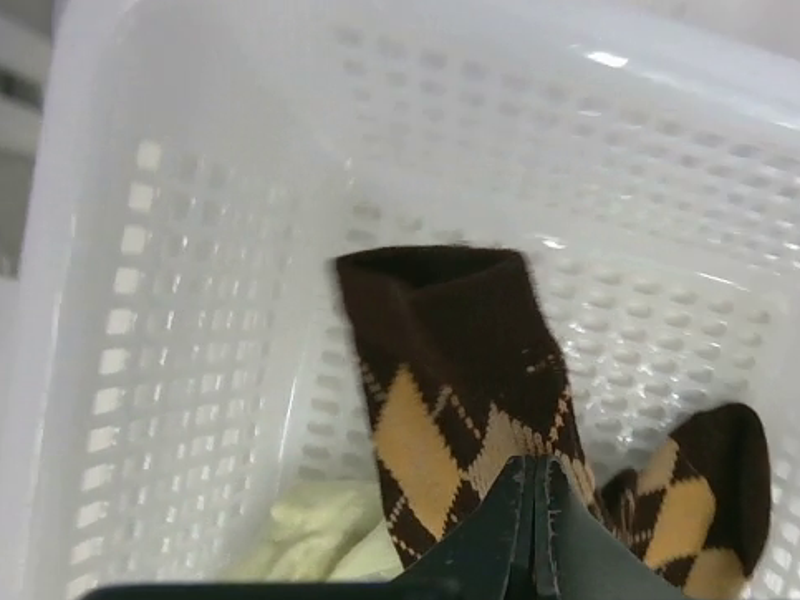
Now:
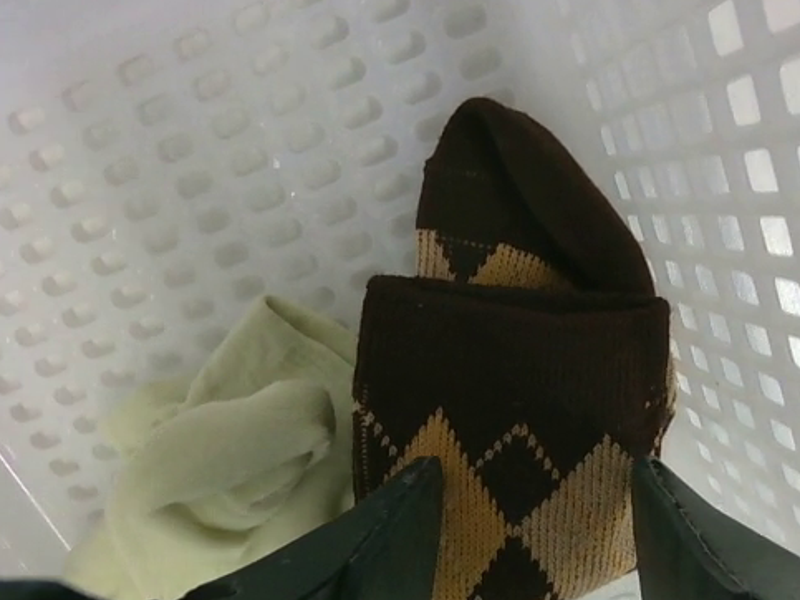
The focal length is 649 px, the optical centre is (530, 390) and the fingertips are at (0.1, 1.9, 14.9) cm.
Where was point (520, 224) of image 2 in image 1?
[726, 483]
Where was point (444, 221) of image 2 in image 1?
[687, 445]
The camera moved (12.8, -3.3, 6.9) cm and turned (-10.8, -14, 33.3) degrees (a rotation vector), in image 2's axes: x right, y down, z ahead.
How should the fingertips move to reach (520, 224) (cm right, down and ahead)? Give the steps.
Match in image 1: (726, 483)
Lens distortion: small
Corrected for the turn = (726, 483) rotated by (10.8, 14, -33.3) degrees = (896, 183)
Parallax in x = 896 - 520 = 376 px
Pixels from centre = 896 - 530 = 366 px
Depth = (focal length * move right - pixels from centre * move ahead) / parallax = (649 * 12.8 - 366 * 6.9) / 376 = (8307.2 - 2525.4) / 376 = 5781.8 / 376 = 15.4 cm
Right of the camera = (x - centre x) * depth / focal length = (520 - 530) * 15.4 / 649 = -0.2 cm
Down from the camera = (y - centre y) * depth / focal length = (224 - 390) * 15.4 / 649 = -3.9 cm
Offset = (right, down, depth) - fingertips = (-0.2, -3.9, 15.4) - (0.1, 1.9, 14.9) = (-0.3, -5.8, 0.5) cm
Would the fingertips close on that exact spot? no
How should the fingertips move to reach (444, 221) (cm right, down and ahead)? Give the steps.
Match in image 1: (687, 445)
Lens distortion: small
Corrected for the turn = (687, 445) rotated by (10.8, 14, -33.3) degrees = (833, 173)
Parallax in x = 833 - 444 = 389 px
Pixels from centre = 833 - 530 = 303 px
Depth = (focal length * move right - pixels from centre * move ahead) / parallax = (649 * 12.8 - 303 * 6.9) / 389 = (8307.2 - 2090.7) / 389 = 6216.5 / 389 = 16.0 cm
Right of the camera = (x - centre x) * depth / focal length = (444 - 530) * 16.0 / 649 = -2.1 cm
Down from the camera = (y - centre y) * depth / focal length = (221 - 390) * 16.0 / 649 = -4.2 cm
Offset = (right, down, depth) - fingertips = (-2.1, -4.2, 16.0) - (0.1, 1.9, 14.9) = (-2.2, -6.1, 1.1) cm
Would the fingertips close on that exact spot? no
